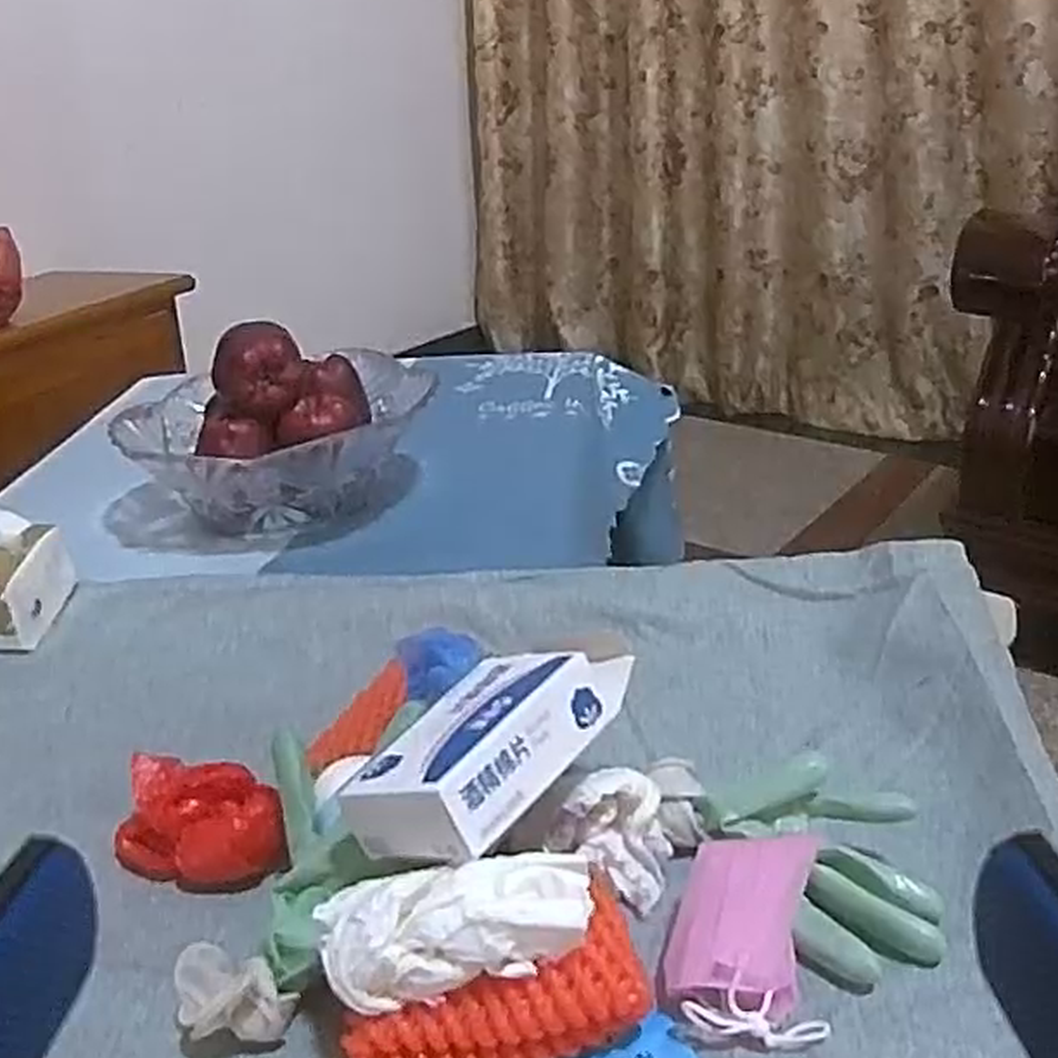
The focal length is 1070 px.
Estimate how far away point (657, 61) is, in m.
2.287
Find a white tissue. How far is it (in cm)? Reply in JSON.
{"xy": [403, 937], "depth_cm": 34.5}
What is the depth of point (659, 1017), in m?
0.372
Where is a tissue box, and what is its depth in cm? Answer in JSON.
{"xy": [498, 744], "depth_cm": 38.5}
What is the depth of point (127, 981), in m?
0.406
